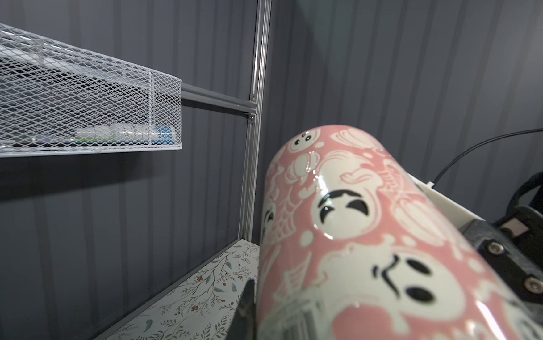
distance from the surface at (222, 24) to the surface at (511, 272) is roughly 65.2 cm
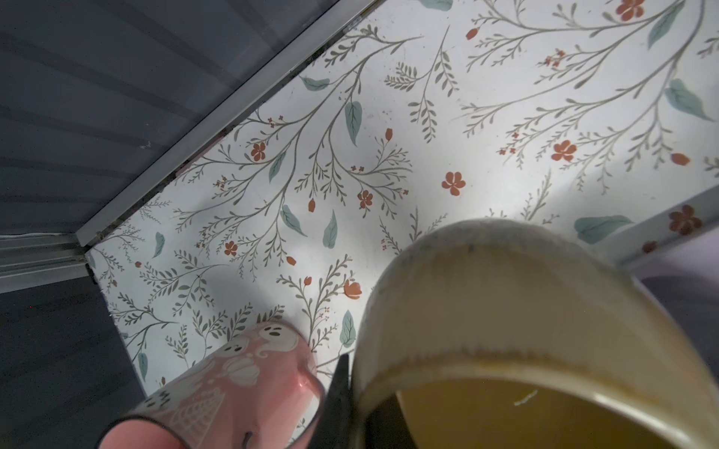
distance from the surface at (534, 86) to the surface at (537, 161) is roughly 4.8 cm
